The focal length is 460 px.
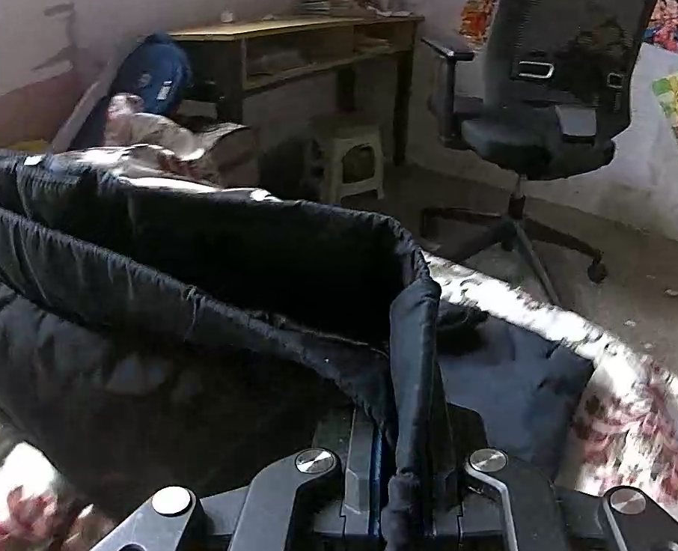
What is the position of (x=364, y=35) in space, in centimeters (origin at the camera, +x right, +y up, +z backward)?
(7.4, 87.4, -151.6)

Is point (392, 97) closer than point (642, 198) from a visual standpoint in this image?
No

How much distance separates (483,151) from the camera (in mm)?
1088

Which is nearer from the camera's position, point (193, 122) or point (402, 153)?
point (193, 122)

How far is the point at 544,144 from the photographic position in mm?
995

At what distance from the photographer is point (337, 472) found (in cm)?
7.8

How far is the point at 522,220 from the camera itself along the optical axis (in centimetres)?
136.2

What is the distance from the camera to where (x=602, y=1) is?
0.793 metres

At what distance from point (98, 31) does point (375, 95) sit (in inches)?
54.50

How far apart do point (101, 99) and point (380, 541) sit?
1.239 m

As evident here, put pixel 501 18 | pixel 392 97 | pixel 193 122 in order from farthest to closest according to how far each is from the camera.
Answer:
pixel 392 97, pixel 193 122, pixel 501 18

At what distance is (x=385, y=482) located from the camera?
0.261ft

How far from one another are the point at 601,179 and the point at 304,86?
53.46 inches

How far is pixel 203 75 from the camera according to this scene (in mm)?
1039

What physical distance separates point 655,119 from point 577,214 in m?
0.550

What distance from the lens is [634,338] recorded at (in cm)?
118.2

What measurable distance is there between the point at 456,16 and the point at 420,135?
1.951ft

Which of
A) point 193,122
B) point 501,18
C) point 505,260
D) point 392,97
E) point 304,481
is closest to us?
point 304,481

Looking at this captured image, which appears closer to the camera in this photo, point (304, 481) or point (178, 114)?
point (304, 481)

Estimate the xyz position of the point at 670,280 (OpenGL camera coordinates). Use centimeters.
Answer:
(124.2, -3.3, -140.4)

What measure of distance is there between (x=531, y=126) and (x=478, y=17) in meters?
1.005

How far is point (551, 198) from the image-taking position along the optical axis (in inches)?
74.28

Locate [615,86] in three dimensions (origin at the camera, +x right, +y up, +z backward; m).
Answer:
(0.705, 0.489, -0.957)
